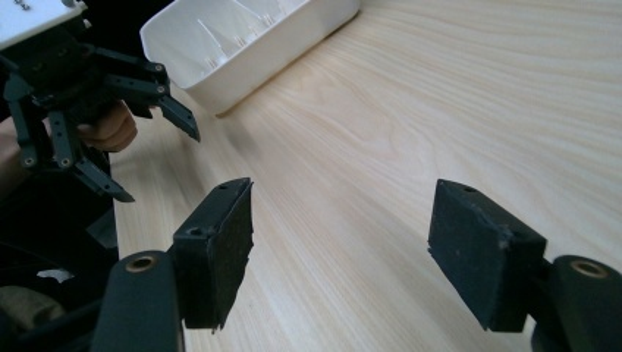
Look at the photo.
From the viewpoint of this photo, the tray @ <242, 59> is 326 millimetres away.
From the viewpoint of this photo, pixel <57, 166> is 231 millimetres away.
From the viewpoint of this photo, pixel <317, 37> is 352 millimetres away.
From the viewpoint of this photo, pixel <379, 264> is 186 millimetres away.
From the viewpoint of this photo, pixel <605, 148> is 167 millimetres away.
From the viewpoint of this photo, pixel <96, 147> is 301 millimetres away.
